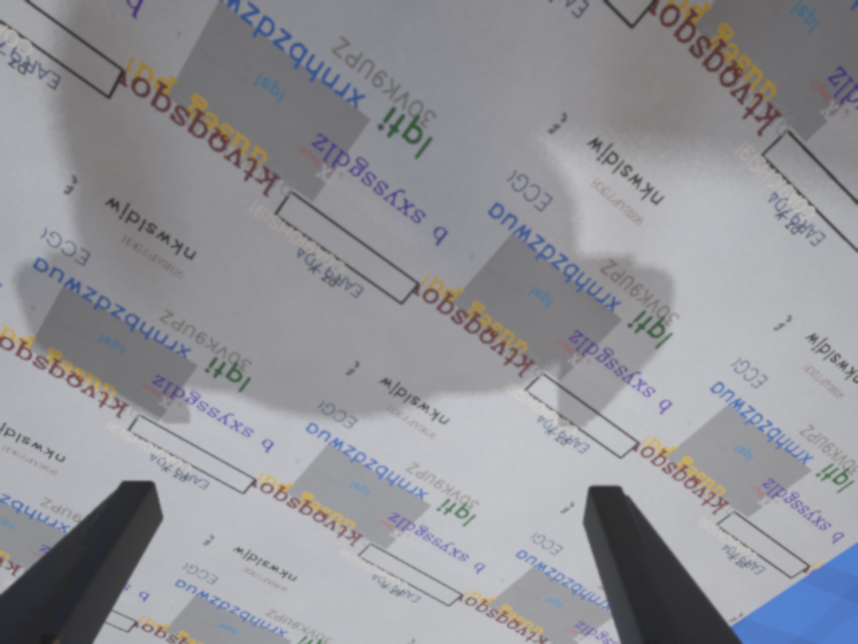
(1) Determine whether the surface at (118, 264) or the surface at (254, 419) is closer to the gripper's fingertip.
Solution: surface at (254, 419)
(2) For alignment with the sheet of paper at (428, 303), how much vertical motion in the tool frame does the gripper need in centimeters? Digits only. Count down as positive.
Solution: -3.0
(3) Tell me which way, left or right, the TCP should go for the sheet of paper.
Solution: right
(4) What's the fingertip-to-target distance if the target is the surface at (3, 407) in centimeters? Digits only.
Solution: 8.3
